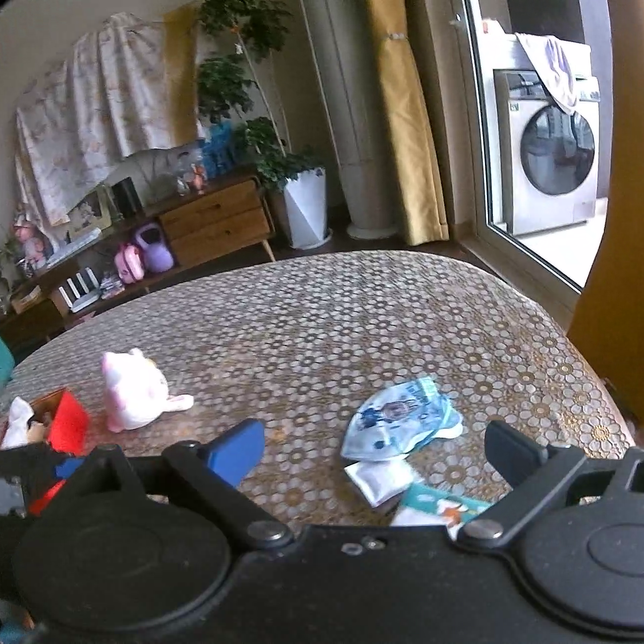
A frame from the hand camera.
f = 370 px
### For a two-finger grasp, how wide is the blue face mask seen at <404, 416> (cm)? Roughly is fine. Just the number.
11

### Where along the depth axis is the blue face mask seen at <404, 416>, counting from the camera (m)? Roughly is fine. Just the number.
0.35

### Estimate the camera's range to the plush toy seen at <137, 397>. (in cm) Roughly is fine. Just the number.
36

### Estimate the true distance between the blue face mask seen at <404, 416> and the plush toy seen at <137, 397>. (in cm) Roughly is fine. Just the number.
30

